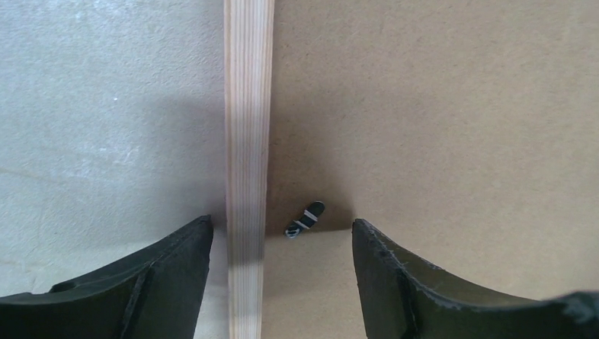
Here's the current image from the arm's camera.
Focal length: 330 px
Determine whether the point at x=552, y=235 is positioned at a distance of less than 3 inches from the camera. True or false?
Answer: false
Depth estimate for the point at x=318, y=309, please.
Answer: 7.2 inches
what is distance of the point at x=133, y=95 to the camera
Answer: 4.7 inches
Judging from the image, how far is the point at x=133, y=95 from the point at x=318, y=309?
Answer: 5.6 inches
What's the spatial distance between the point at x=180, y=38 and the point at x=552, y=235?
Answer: 8.9 inches
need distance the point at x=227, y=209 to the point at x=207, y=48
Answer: 2.5 inches
